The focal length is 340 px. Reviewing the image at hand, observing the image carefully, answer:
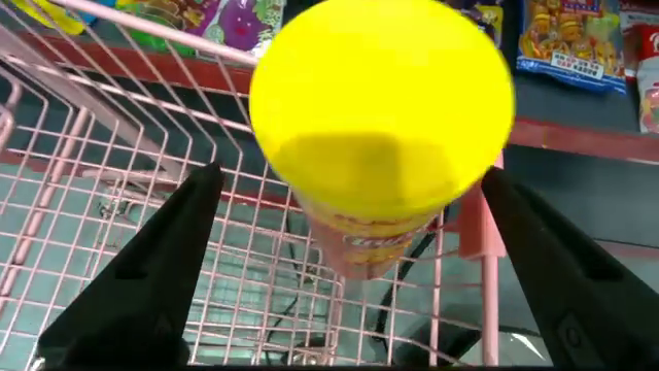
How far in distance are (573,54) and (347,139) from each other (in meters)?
0.527

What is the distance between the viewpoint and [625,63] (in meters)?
0.492

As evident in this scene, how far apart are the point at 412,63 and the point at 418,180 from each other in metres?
0.033

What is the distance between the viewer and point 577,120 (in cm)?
46.9

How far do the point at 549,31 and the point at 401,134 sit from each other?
1.707 feet

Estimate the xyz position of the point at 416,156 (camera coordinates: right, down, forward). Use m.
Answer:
(0.022, -0.010, 0.087)

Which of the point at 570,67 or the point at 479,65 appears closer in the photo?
the point at 479,65

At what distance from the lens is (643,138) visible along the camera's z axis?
1.588ft

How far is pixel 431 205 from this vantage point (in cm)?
8.8

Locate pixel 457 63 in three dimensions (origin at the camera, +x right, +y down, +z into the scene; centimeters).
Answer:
(3.5, -3.6, 9.2)

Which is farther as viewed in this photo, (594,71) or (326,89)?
(594,71)

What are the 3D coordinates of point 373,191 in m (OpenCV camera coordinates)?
(0.011, 0.000, 0.087)

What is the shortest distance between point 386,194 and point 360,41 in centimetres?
4.5

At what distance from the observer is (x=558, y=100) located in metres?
0.471

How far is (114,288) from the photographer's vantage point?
76 mm

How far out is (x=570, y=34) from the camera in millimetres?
469

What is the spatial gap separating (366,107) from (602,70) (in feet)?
1.772

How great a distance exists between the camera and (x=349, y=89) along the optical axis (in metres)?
0.092

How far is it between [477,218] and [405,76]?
125 millimetres

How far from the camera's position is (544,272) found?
0.093m

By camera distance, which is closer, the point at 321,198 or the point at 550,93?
the point at 321,198
